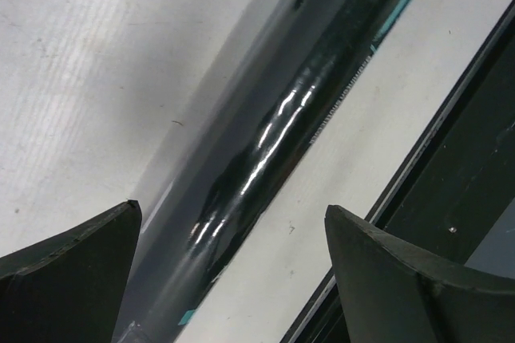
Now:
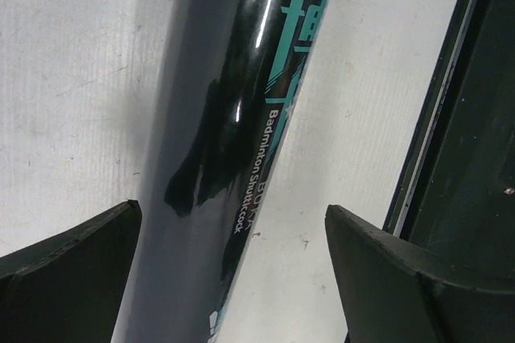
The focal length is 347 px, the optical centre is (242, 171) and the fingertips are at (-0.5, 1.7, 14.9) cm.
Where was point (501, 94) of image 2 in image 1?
[470, 152]
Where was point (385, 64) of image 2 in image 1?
[402, 97]
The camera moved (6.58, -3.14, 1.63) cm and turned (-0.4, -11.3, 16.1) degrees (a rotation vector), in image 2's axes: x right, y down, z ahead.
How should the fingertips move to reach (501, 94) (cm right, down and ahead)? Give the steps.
In image 1: (470, 152)
Lens distortion: small
Corrected for the turn = (470, 152) rotated by (0.4, 11.3, -16.1) degrees = (565, 62)
Shift in x = 565 - 501 = 64 px
Pixels from centre = 565 - 242 = 323 px
Depth = (focal length * move right - pixels from centre * move ahead) / shift = (347 * 6.58 - 323 * 1.63) / 64 = (2283.26 - 526.49) / 64 = 1756.77 / 64 = 27.4 cm
Right of the camera: about 20.8 cm
Down from the camera: about -6.2 cm
From the fingertips = (right, down, depth) - fingertips = (20.8, -6.2, 27.4) - (-0.5, 1.7, 14.9) = (21.3, -7.9, 12.5) cm
Between the fingers? no
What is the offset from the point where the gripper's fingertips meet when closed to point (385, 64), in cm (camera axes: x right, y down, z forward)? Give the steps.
In image 1: (402, 97)
Lens distortion: small
Corrected for the turn = (402, 97) rotated by (0.4, 11.3, -16.1) degrees = (462, 29)
Shift in x = 462 - 385 = 77 px
Pixels from centre = 462 - 242 = 220 px
Depth = (focal length * move right - pixels from centre * move ahead) / shift = (347 * 6.58 - 220 * 1.63) / 77 = (2283.26 - 358.6) / 77 = 1924.66 / 77 = 25.0 cm
Right of the camera = (x - centre x) * depth / focal length = (385 - 242) * 25.0 / 347 = 10.3 cm
Down from the camera = (y - centre y) * depth / focal length = (64 - 171) * 25.0 / 347 = -7.7 cm
From the fingertips = (right, down, depth) - fingertips = (10.3, -7.7, 25.0) - (-0.5, 1.7, 14.9) = (10.8, -9.4, 10.1) cm
Between the fingers? no
